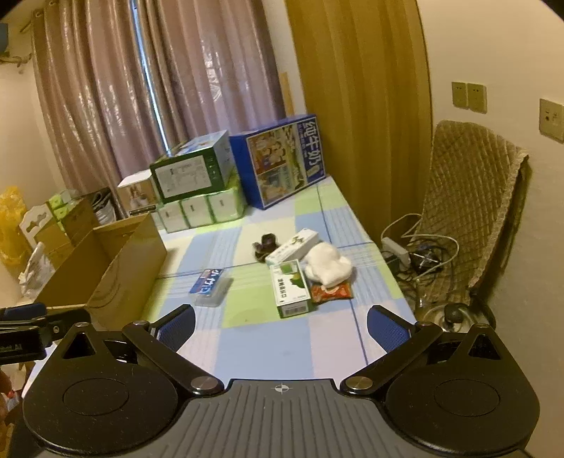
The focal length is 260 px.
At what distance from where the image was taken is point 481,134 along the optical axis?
543 millimetres

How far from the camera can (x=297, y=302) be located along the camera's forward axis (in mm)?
415

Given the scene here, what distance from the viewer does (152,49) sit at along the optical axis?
121.5 cm

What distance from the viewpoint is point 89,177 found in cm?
166.0

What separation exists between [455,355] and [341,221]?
60.0cm

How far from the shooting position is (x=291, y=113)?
1151mm

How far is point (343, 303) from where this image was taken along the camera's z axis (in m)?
0.429

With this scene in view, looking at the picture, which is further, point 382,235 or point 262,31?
point 262,31

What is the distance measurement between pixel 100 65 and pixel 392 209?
6.732ft

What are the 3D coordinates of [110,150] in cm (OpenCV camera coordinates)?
(-120.7, -67.5, 152.7)

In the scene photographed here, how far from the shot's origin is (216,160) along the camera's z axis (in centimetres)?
66.9

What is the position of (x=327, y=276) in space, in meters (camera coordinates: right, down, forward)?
(0.082, 0.055, 0.443)

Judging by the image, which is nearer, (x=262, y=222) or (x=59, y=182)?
(x=262, y=222)

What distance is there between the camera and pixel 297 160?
79.0 cm

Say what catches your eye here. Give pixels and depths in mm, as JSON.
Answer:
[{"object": "green-and-white carton", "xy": [292, 287], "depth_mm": 444}, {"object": "blue tissue pack", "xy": [210, 285], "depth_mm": 491}, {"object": "red packet", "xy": [331, 292], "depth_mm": 436}, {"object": "white carton", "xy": [293, 245], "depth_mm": 556}, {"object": "open cardboard box", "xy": [116, 268], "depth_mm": 438}]

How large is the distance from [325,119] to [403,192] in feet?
1.480

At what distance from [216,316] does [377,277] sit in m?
0.303

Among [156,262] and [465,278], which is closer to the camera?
[156,262]
